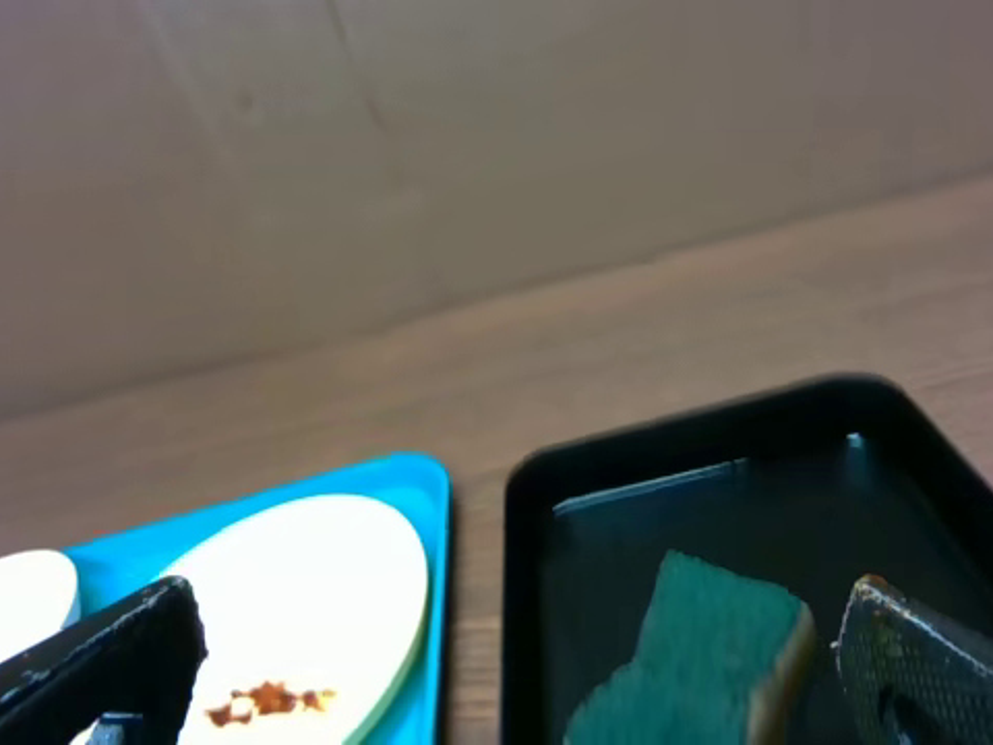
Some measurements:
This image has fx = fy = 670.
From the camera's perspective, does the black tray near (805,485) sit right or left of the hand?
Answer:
Right.
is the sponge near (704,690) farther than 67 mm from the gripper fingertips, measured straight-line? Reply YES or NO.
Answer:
YES.
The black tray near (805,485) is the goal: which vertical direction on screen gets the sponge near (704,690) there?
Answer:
Up.
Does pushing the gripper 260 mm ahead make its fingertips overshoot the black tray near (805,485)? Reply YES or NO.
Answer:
YES.
